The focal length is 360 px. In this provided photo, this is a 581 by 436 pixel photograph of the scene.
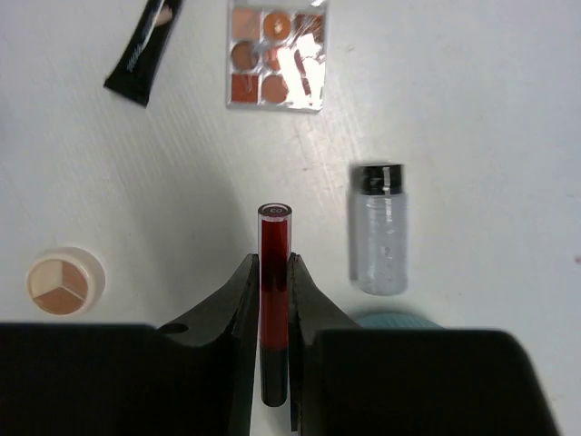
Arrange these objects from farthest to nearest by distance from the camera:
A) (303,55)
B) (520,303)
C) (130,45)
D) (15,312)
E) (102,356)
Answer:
(520,303), (15,312), (303,55), (130,45), (102,356)

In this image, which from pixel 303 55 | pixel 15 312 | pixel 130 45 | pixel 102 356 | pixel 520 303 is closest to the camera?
pixel 102 356

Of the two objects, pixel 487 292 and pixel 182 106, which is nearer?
pixel 182 106

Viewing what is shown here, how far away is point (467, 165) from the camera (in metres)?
0.269

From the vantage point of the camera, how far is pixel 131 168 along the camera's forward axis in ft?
0.829

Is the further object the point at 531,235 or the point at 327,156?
the point at 531,235

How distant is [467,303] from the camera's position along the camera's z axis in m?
0.290

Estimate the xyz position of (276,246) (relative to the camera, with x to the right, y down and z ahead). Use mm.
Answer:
(-6, 9, 137)

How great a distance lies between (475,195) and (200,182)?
209mm

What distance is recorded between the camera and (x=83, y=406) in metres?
0.030

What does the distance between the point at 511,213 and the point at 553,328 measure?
0.111 m

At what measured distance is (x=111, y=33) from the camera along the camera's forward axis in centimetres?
23.6

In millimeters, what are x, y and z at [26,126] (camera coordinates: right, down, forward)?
(-182, -67, 243)

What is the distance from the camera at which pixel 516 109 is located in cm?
26.3

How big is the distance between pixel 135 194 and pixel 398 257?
192 millimetres

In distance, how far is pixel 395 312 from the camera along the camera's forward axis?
0.287 m

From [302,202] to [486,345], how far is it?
234 millimetres

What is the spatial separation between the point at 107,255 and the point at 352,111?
0.209 meters

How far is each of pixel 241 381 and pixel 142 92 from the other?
0.217 metres

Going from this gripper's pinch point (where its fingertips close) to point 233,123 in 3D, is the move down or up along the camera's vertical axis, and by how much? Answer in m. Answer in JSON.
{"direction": "up", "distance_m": 0.087}

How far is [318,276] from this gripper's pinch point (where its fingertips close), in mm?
133

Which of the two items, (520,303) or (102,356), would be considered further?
(520,303)

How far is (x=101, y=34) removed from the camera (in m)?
0.235

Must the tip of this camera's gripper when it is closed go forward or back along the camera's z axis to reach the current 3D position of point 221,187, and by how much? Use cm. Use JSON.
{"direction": "forward", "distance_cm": 11.0}

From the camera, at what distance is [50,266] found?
0.247 m

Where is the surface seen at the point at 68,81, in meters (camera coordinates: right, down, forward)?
(-0.151, -0.097, 0.239)

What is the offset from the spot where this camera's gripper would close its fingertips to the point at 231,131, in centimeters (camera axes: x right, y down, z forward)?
(-3.6, -8.2, 10.3)
